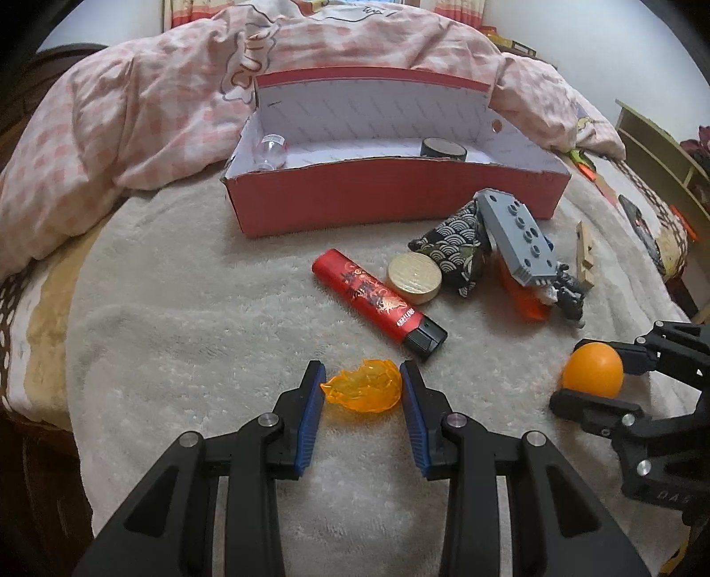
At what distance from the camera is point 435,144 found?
241mm

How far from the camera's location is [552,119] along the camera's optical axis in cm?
28.5

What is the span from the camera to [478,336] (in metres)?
0.139

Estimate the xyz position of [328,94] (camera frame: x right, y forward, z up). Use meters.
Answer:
(-0.035, 0.228, 0.215)

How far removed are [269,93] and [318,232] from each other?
0.182 m

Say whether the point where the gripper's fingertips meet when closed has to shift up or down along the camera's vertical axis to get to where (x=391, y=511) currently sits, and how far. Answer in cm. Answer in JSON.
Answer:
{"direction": "down", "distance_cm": 5.5}

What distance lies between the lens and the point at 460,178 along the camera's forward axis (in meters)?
0.163

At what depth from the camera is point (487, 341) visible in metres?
0.137

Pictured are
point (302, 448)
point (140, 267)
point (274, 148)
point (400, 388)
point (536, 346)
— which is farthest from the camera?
point (274, 148)

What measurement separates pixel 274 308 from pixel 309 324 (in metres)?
0.023

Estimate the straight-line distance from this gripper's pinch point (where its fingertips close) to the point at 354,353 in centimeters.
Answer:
0.8

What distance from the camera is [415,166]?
0.496 feet

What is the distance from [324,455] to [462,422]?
62 millimetres

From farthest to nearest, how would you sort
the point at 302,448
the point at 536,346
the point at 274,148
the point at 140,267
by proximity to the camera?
1. the point at 274,148
2. the point at 140,267
3. the point at 536,346
4. the point at 302,448

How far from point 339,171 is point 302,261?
0.194ft

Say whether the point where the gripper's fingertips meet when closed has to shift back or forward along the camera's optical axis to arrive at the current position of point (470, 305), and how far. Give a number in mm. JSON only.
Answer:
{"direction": "forward", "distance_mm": 20}

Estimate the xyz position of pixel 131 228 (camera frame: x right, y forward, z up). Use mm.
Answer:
(-218, 184, 66)

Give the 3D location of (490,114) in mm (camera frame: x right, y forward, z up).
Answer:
(160, 254, 227)

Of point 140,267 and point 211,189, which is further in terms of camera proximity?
point 211,189

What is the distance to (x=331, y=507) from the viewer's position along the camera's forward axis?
8.8 centimetres

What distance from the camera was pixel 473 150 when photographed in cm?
28.3

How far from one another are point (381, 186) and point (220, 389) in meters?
0.148

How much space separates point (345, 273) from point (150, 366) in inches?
4.97

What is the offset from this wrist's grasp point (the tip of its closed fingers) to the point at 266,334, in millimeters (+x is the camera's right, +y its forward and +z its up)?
(-48, 4, 16)

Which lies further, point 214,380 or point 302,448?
point 214,380

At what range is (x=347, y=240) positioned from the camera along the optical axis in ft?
0.576

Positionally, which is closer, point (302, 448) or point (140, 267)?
point (302, 448)
